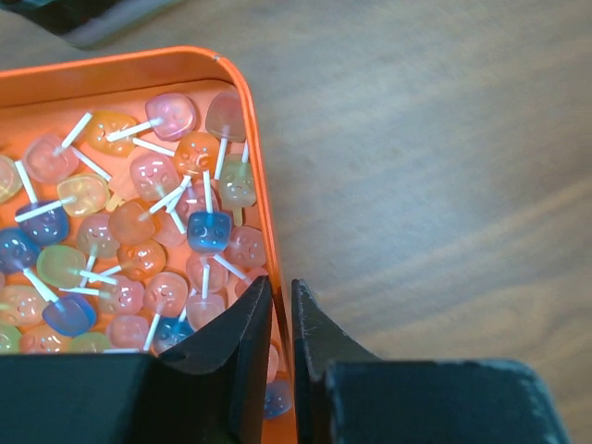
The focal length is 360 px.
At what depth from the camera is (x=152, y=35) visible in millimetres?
171

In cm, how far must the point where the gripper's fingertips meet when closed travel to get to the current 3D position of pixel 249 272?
3.1

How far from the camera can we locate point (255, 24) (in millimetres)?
173

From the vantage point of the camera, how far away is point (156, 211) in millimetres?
170

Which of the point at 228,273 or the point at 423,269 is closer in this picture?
the point at 228,273

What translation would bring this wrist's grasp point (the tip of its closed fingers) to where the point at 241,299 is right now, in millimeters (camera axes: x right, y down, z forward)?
(-11, -1, -35)

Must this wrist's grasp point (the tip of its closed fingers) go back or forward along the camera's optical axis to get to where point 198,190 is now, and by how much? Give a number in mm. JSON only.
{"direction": "forward", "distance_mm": 19}

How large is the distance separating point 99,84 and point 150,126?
25 millimetres

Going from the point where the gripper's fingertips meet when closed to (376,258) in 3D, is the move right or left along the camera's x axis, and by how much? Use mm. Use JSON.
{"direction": "right", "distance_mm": 50}

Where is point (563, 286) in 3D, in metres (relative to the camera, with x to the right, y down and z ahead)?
(0.156, 0.036, 0.212)

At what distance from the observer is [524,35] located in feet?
0.605

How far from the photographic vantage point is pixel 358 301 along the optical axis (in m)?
0.203

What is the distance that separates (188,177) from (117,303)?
7.2 centimetres

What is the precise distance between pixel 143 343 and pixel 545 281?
0.225 meters

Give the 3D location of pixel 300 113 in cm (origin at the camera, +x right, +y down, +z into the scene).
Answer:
(-0.1, -5.7, 18.2)

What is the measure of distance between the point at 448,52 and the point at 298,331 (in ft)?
0.545

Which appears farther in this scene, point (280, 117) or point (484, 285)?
point (484, 285)

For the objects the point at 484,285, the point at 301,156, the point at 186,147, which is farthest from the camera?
the point at 484,285

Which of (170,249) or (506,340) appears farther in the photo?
(506,340)

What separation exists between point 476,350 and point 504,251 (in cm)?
6.2

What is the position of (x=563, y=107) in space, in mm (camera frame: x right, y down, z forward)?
(142, -63, 193)

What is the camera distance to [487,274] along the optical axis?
0.206 metres

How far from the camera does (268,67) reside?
177 mm

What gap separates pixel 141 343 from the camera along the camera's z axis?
176mm

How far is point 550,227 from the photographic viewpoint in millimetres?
204

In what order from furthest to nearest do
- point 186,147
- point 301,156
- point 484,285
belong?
1. point 484,285
2. point 301,156
3. point 186,147

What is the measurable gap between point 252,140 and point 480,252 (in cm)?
14.8
